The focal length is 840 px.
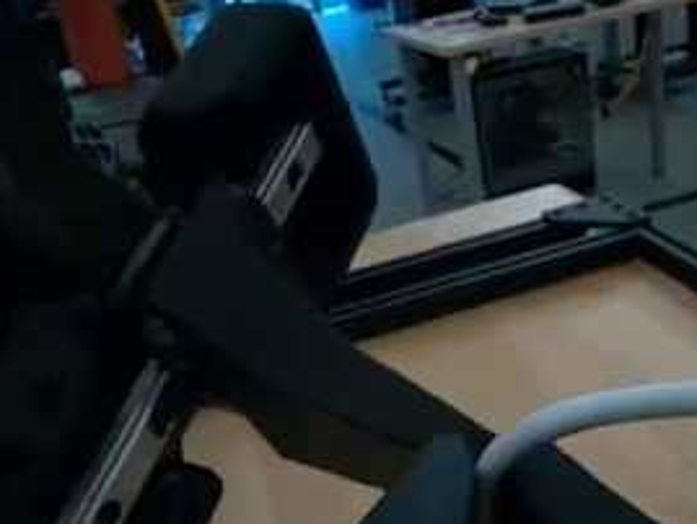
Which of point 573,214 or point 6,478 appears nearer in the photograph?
point 6,478

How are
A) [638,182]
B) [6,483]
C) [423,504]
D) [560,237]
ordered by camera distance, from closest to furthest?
[423,504] → [6,483] → [560,237] → [638,182]

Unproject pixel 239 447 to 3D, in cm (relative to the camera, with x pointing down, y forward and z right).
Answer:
(10.7, 48.3, -6.2)

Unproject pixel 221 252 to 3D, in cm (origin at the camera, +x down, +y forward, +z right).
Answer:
(-0.1, 15.2, -2.2)

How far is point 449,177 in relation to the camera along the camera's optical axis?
326.3 cm

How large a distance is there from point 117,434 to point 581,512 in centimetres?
10.0

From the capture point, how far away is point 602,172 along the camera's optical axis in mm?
3179

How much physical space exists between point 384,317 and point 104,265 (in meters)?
0.42

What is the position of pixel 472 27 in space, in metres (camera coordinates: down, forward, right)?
(-0.757, 2.760, 0.407)

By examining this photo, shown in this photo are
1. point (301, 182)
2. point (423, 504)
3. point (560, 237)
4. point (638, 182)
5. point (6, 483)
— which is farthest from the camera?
point (638, 182)

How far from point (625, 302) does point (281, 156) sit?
414mm

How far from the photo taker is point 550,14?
2623 millimetres

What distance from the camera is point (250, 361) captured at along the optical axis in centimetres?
14.4

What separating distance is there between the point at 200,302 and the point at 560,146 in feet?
10.37

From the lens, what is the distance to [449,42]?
263.0 cm

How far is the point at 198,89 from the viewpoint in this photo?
17.7 centimetres

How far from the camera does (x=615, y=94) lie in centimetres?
379.5

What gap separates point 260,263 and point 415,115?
3080 millimetres

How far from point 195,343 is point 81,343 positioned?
0.071ft

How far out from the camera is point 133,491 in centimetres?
15.5

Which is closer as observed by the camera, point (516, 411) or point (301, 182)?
point (301, 182)

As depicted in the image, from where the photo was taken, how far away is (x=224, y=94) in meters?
0.17
